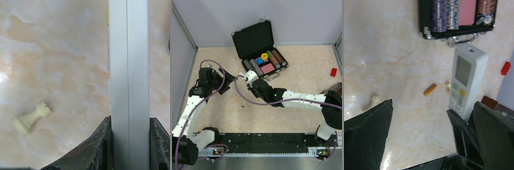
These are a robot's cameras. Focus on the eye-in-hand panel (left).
**Need the closer of the cream pawn at (32, 118) and the remote control at (127, 37) to the camera.**
the remote control

**What distance separates the remote control at (127, 37) from the cream pawn at (32, 118), in millimeters?**
~185 millimeters

**How far away does the spot at (59, 107) sit from the point where this was shot, in millimeters?**
~285 millimeters

**Camera distance of the spot at (8, 18), in millimeters?**
~308 millimeters

**How far away does the spot at (40, 27) sit from the point where this was shot, in millimeters?**
~304 millimeters

**Does the spot at (10, 39) sit beyond the 150 millimeters mark from the camera? Return a boolean.**
true

